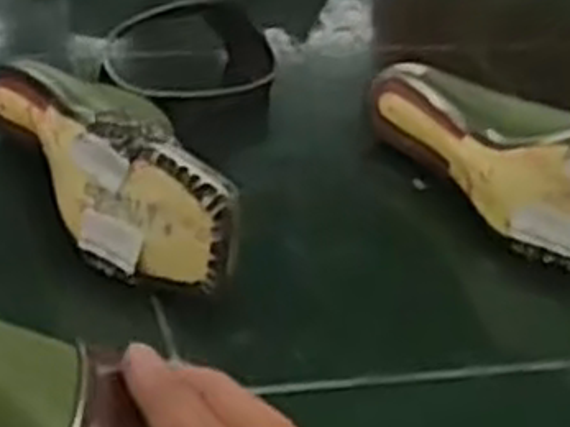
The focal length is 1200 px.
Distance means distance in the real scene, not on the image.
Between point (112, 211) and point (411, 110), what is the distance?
23.1 cm

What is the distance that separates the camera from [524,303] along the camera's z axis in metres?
0.748

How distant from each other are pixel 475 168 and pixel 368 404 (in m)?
0.203

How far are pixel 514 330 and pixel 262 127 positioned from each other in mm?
222

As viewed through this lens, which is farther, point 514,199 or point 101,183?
point 514,199

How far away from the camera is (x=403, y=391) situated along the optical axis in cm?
56.8

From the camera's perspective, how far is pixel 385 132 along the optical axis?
769mm

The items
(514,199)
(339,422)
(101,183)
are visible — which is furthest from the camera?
(514,199)

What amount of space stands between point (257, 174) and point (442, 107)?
0.127 metres

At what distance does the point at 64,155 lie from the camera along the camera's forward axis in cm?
62.3

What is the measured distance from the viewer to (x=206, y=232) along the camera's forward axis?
1.942 feet

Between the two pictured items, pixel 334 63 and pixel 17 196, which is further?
pixel 334 63

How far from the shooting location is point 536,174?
683 millimetres

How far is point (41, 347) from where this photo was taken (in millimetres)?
375

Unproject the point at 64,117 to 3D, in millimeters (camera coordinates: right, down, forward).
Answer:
(-117, -51, 628)

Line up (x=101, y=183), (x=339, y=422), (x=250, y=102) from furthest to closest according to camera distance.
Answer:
(x=250, y=102), (x=101, y=183), (x=339, y=422)

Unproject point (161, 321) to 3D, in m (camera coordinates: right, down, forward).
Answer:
(-0.062, 0.054, 0.605)

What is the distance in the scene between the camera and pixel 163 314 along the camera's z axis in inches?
24.09

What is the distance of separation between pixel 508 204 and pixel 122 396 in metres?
0.366

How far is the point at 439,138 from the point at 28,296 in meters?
0.266

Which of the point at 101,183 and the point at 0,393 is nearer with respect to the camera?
the point at 0,393

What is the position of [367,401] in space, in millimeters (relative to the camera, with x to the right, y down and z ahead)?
(37, 86, 558)

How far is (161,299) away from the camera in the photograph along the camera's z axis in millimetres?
619
